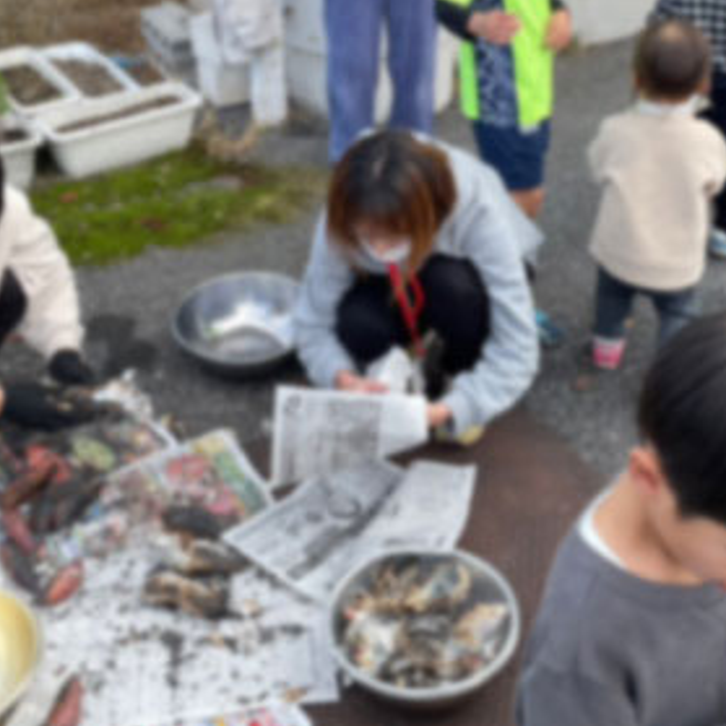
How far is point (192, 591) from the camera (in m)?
2.518
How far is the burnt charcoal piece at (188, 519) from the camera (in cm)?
275.2
